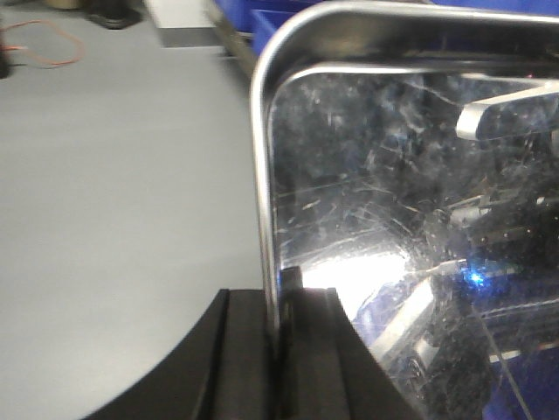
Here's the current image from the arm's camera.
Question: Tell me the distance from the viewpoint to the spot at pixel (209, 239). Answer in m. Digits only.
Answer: 1.390

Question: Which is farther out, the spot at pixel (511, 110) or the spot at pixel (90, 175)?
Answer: spot at pixel (90, 175)

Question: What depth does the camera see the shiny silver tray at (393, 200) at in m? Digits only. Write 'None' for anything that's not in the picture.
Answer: 0.172

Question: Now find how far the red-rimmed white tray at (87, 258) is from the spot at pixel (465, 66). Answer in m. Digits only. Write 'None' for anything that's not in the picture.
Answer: None

